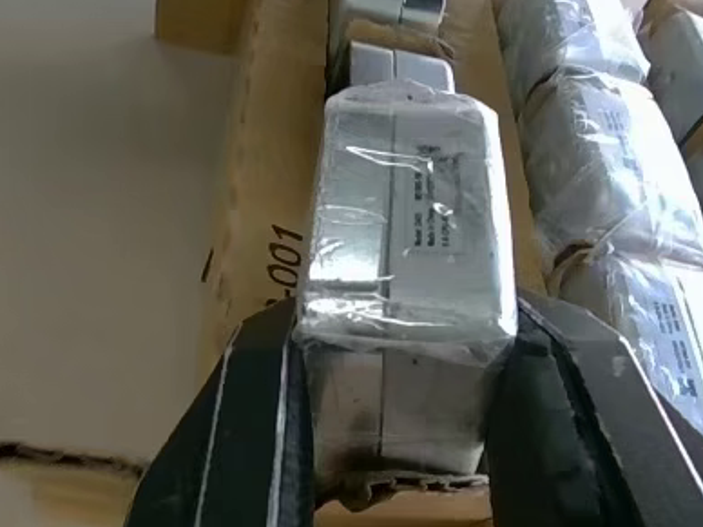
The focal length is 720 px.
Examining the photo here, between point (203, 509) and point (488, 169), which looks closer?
point (203, 509)

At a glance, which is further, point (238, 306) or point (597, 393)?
point (238, 306)

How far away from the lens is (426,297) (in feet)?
0.27

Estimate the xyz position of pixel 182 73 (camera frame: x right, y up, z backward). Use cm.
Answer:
(-4.9, 5.5, -20.4)

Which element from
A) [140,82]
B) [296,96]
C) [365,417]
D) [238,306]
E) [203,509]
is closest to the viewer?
[203,509]

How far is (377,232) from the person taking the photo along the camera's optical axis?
0.09 metres

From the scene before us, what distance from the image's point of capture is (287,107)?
0.15 metres

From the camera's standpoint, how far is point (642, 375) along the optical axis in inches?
2.91

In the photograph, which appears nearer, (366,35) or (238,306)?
(238,306)

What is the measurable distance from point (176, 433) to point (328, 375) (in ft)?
0.07

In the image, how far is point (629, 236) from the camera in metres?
0.14

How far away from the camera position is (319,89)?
0.516ft

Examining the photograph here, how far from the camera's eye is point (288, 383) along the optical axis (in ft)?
0.25

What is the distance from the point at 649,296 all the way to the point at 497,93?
66mm

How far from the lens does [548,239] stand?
0.458ft

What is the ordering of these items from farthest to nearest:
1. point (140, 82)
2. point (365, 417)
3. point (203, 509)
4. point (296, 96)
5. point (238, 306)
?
point (140, 82), point (296, 96), point (238, 306), point (365, 417), point (203, 509)

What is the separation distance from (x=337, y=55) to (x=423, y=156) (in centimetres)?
6.9

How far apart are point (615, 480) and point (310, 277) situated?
39mm

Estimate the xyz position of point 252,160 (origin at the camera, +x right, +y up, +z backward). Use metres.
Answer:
(-0.019, 0.020, -0.137)

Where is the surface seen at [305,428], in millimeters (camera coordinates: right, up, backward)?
(-5, -17, -74)

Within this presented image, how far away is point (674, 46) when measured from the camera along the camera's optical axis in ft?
0.63
